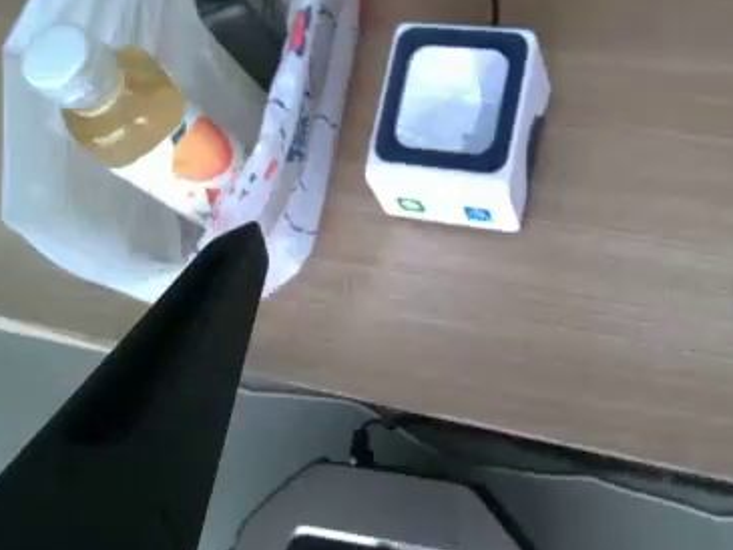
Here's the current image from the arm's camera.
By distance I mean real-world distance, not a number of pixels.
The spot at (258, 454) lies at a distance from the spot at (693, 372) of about 926 mm.
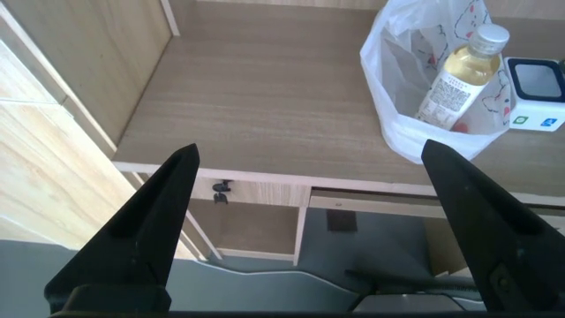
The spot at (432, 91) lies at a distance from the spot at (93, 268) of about 461 mm.
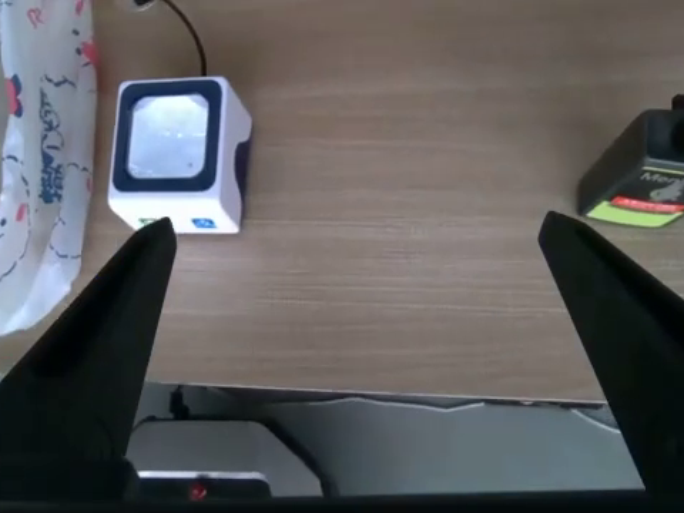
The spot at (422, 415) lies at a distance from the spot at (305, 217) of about 782 mm.
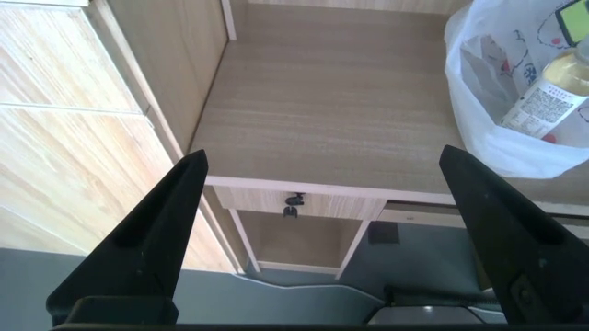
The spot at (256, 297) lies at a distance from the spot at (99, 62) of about 866 mm.
